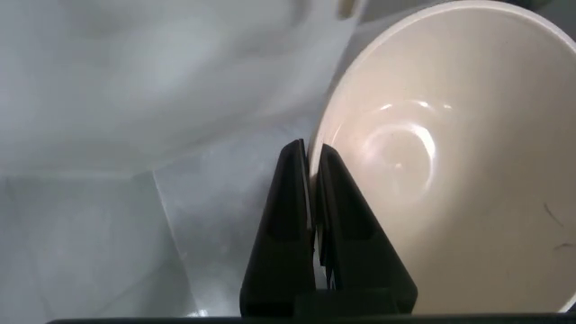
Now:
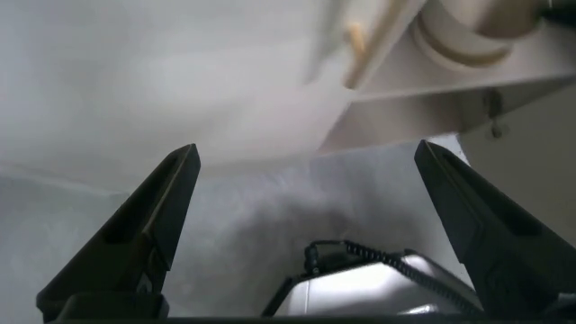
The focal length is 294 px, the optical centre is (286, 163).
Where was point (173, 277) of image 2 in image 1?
[210, 240]
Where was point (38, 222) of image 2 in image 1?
[71, 212]
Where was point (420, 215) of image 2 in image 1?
hidden
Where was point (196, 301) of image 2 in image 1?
[236, 257]
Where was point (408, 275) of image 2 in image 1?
hidden
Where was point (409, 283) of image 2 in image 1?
hidden
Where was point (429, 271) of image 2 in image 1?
hidden
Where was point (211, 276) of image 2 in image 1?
[244, 234]
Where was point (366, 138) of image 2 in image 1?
hidden
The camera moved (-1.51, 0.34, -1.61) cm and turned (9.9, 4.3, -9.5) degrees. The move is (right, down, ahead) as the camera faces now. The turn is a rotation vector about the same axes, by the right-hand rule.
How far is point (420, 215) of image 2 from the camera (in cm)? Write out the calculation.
Same point in image 1: hidden, so can't triangulate
Depth ~ 79.4 cm
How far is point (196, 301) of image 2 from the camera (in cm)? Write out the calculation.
Same point in image 1: (236, 257)
Lens distortion: small
Corrected for the turn = (236, 257) rotated by (-9.9, -4.3, 9.5) degrees = (188, 306)
Parallax in x = 188 - 196 = -8 px, too small to triangulate
Depth ~ 70.8 cm
